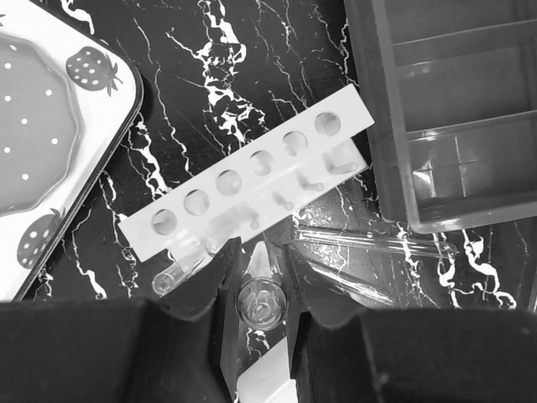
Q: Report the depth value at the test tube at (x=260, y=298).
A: Around 111 millimeters
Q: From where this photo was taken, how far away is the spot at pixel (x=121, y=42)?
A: Around 359 millimeters
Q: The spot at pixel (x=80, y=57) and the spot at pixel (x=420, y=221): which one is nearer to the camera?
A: The spot at pixel (x=420, y=221)
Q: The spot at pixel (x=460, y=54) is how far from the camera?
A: Around 352 millimeters
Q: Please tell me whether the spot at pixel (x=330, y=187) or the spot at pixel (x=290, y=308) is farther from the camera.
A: The spot at pixel (x=330, y=187)
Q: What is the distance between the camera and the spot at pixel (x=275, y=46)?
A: Around 361 millimeters
